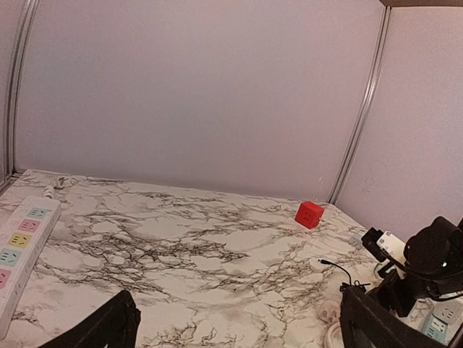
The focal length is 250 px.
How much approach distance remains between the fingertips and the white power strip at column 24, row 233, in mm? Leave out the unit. 151
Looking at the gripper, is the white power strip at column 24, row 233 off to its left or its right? left
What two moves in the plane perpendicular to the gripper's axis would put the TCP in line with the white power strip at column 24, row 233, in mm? left: 329, down: 104
